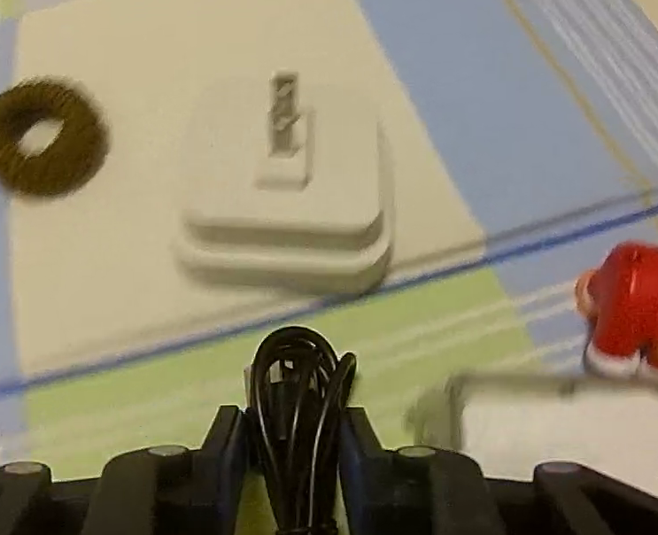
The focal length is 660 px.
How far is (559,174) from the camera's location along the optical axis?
0.23 metres

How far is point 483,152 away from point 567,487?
0.16 m

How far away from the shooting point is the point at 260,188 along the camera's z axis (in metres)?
0.17

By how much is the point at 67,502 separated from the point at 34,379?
0.09 m

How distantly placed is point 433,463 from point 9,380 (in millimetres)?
130

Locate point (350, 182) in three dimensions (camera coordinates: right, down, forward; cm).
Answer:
(0.6, -2.4, 18.1)

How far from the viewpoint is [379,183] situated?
18.2 cm

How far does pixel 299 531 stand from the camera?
0.13 m

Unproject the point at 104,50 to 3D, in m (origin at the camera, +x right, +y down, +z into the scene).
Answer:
(-0.089, -0.087, 0.243)

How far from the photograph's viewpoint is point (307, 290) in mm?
192

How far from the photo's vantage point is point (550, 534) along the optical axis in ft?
0.28

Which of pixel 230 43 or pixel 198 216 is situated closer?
pixel 198 216

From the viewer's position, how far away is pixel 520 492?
95 millimetres

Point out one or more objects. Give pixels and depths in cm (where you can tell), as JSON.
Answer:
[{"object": "brown hair tie", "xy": [42, 135]}, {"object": "clear flat case", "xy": [563, 418]}, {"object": "white charger plug", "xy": [287, 196], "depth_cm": 17.5}, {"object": "coiled black cable", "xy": [298, 383]}]

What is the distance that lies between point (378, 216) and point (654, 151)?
0.13 metres

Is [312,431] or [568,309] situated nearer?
[312,431]

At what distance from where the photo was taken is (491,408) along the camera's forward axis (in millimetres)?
149

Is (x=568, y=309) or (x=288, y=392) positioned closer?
(x=288, y=392)
